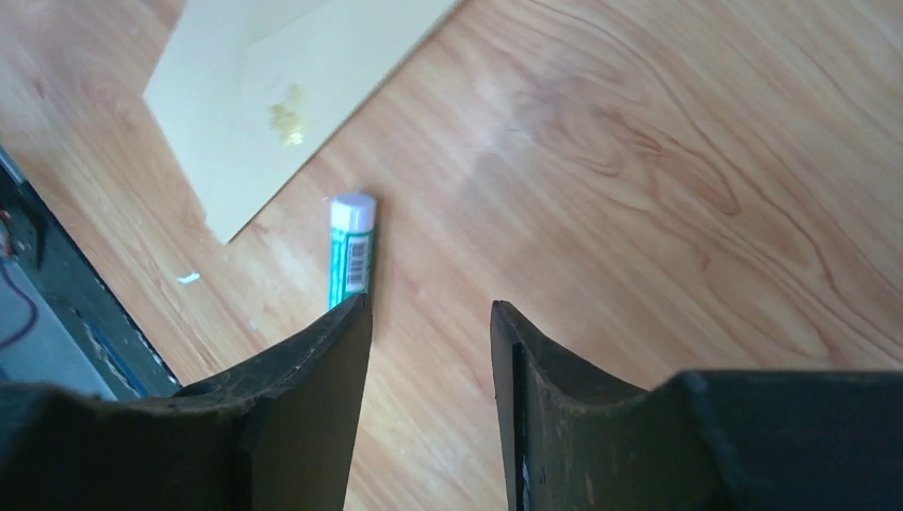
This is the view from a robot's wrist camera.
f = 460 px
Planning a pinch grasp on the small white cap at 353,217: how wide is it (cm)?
2.0 cm
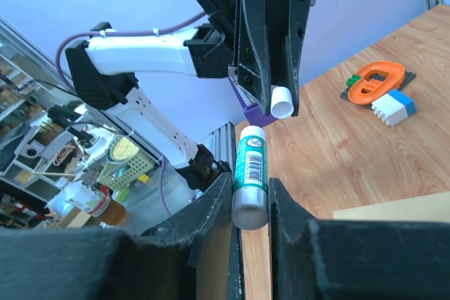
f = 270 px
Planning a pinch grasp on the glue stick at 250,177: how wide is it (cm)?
1.8 cm
